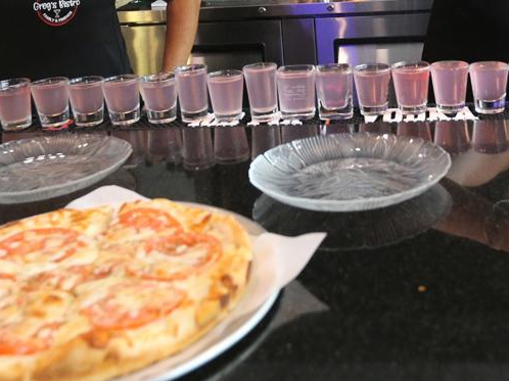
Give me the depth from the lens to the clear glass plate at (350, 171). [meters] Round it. 1.26 meters
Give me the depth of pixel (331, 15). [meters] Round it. 2.74 meters
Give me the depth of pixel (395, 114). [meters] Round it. 1.47 meters
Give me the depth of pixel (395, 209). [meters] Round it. 1.17 meters
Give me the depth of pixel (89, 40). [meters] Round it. 1.97 meters
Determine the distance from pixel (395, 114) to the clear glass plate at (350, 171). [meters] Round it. 0.22 meters
